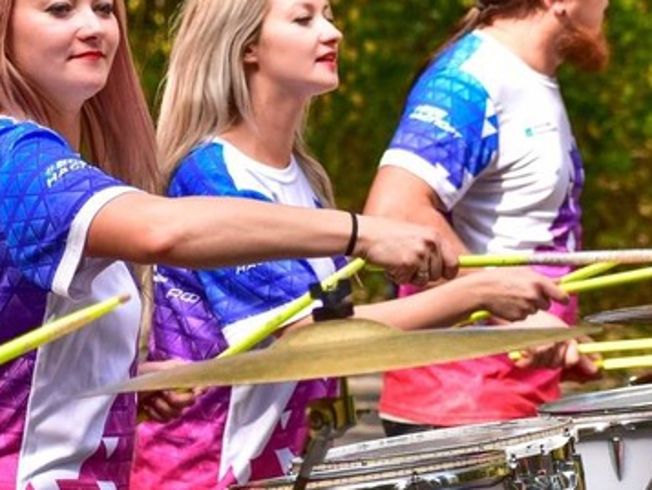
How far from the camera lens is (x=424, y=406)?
9.81 meters

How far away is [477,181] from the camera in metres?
9.91

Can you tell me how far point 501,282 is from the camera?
7.16 metres

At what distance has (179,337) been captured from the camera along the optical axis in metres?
8.62

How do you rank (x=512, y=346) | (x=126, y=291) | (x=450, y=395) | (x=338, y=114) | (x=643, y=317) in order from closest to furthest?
(x=512, y=346) < (x=126, y=291) < (x=643, y=317) < (x=450, y=395) < (x=338, y=114)

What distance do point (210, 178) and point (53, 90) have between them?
1.79m

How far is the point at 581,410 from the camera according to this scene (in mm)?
8930

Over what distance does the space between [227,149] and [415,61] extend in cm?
1847

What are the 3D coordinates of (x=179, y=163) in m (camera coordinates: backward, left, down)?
(-9.04, 0.29, -0.16)

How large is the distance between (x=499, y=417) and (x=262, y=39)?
42.0 inches

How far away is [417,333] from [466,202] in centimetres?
436

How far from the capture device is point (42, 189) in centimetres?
646

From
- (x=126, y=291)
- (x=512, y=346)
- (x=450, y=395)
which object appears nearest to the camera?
(x=512, y=346)

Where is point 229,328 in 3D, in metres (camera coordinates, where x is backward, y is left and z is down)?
(-8.53, 0.18, 0.16)

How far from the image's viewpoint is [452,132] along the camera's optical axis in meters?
9.70

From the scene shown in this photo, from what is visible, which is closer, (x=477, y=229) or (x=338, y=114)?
(x=477, y=229)

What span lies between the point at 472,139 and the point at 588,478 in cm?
120

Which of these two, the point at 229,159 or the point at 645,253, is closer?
the point at 645,253

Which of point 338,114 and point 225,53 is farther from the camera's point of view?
point 338,114

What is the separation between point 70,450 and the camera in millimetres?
6748

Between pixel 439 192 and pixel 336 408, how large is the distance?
8.56ft

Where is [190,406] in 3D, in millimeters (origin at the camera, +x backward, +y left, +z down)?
(-8597, 257, 307)

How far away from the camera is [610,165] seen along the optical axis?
27.3m
